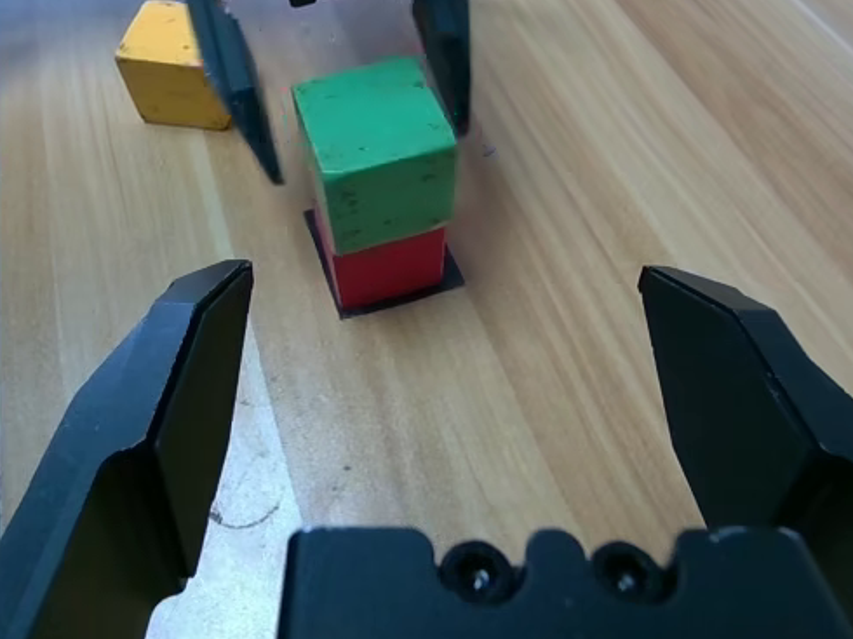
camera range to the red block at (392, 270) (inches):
9.6
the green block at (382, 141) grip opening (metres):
0.041
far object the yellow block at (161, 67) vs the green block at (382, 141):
yellow block
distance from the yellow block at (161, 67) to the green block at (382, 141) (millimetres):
131
